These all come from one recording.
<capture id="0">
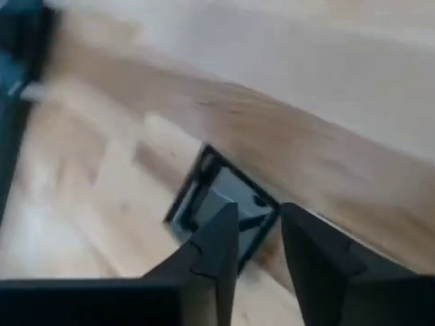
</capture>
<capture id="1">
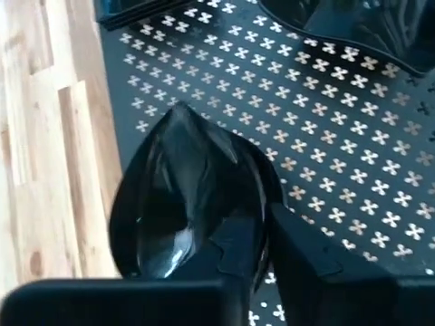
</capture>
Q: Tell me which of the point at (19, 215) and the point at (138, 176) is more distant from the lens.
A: The point at (19, 215)
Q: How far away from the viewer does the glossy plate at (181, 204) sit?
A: 5.1 inches
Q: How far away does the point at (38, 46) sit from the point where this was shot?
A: 17.2 inches
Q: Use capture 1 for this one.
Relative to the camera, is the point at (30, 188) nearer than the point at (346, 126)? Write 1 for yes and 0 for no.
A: 0
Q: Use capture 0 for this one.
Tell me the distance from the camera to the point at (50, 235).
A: 13.0 inches
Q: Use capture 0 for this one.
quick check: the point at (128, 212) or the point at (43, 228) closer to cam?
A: The point at (128, 212)
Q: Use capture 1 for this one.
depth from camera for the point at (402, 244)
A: 5.3 inches
